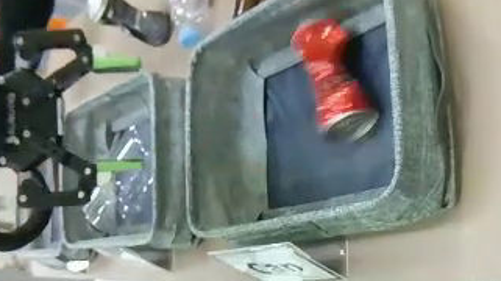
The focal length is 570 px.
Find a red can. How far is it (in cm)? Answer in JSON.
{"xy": [347, 114], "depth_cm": 51.0}
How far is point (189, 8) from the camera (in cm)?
75.6
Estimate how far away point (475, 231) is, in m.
0.451
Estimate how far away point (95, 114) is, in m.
0.850
